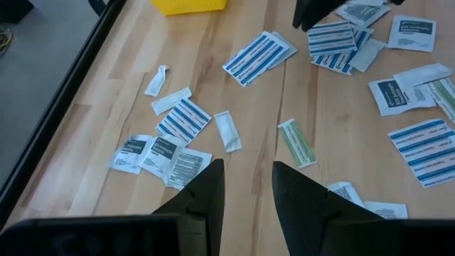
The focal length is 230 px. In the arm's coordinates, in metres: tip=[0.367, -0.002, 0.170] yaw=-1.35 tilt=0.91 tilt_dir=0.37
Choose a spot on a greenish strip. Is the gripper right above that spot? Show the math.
Greenish strip: at (296, 142)
Where the gripper would land: (268, 225)
Gap right in the image: about 0.042 m
Gap up in the image: about 0.090 m
Image right, in the arm's axes = (cos(yaw), sin(yaw)) = (cos(-1.35), sin(-1.35)) = (0.219, -0.976)
Image up, in the arm's axes = (-sin(yaw), cos(yaw)) = (0.976, 0.219)
Move = gap right * image right + gap up * image up = 0.042 * (0.219, -0.976) + 0.090 * (0.976, 0.219) = (0.097, -0.021) m
Goal = tip + move = (0.367, -0.002) + (0.097, -0.021) = (0.464, -0.023) m
Length of the move = sqrt(0.097^2 + (-0.021)^2) = 0.099 m
Lined up (within 0.02 m)? 0.099 >= 0.02, so no
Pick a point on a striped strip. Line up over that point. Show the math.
Striped strip: at (183, 119)
Where the gripper would land: (268, 225)
Gap right in the image: about -0.105 m
Gap up in the image: about 0.143 m
Image right, in the arm's axes = (cos(yaw), sin(yaw)) = (cos(-1.35), sin(-1.35)) = (0.219, -0.976)
Image up, in the arm's axes = (-sin(yaw), cos(yaw)) = (0.976, 0.219)
Move = gap right * image right + gap up * image up = -0.105 * (0.219, -0.976) + 0.143 * (0.976, 0.219) = (0.117, 0.134) m
Goal = tip + move = (0.367, -0.002) + (0.117, 0.134) = (0.484, 0.132) m
Length of the move = sqrt(0.117^2 + 0.134^2) = 0.178 m
Lined up to begin with (within 0.02 m)? 0.178 >= 0.02, so no
